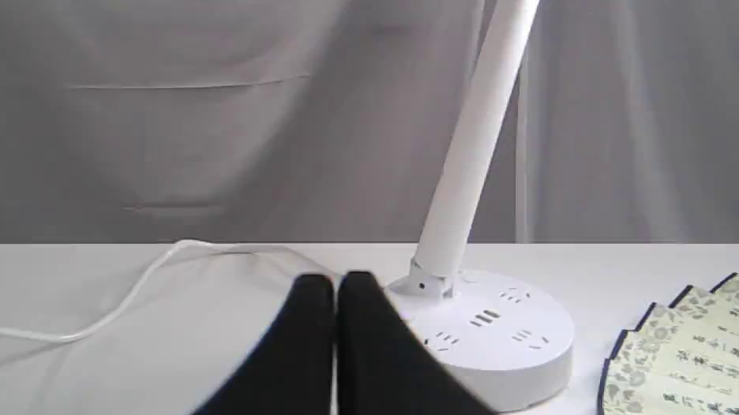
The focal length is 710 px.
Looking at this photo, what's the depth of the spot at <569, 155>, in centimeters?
154.8 cm
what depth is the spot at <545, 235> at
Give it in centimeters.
159.6 cm
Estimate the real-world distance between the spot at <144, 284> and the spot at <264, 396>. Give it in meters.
0.579 m
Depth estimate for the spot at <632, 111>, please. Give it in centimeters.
153.5 cm
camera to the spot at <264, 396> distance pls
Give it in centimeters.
7.9 cm
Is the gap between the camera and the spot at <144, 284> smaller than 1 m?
yes
